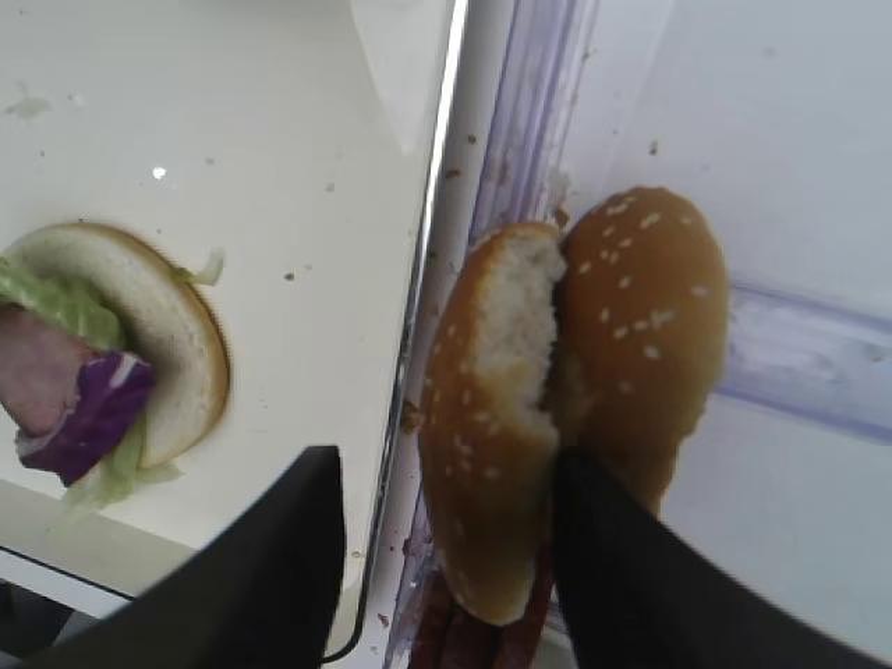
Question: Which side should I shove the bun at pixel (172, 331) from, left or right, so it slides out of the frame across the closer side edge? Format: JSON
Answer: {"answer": "right"}

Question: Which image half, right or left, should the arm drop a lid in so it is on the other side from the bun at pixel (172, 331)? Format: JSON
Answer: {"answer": "right"}

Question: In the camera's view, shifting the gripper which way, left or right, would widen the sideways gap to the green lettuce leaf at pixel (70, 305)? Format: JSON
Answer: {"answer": "right"}

